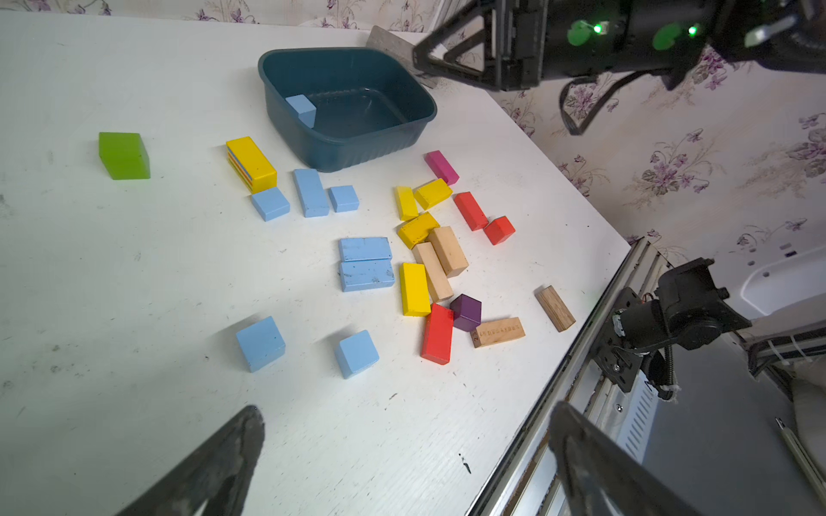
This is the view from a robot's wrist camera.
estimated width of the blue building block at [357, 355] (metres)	0.036
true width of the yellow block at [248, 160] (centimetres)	3.4
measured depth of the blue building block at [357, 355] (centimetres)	26.9
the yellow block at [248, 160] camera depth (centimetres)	32.6
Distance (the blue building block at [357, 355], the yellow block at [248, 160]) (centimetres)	23.6
